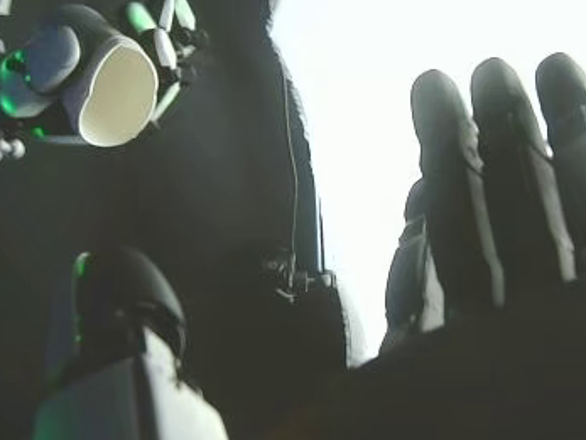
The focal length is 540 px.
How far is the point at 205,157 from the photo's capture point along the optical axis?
617 mm

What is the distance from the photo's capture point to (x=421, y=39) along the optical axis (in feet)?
1.20

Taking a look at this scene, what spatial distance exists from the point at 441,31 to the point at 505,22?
0.174 ft

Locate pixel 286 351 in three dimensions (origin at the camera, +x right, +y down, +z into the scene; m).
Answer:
(-0.005, 0.159, 0.685)

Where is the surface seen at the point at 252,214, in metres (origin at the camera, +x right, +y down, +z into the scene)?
(-0.042, -0.007, 0.613)

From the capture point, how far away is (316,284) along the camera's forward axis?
607 mm

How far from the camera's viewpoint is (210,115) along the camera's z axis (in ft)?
1.95

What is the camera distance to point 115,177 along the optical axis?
62.6 centimetres

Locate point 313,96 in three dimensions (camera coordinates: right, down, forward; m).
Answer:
(0.018, -0.113, 0.491)

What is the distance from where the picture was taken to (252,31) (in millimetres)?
507

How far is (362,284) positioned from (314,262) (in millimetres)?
63

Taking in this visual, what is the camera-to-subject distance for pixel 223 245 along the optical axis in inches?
25.43

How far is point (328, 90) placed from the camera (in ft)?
1.55

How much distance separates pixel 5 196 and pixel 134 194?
0.12 metres

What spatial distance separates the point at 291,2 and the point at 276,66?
0.226 ft

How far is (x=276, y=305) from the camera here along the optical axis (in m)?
0.66
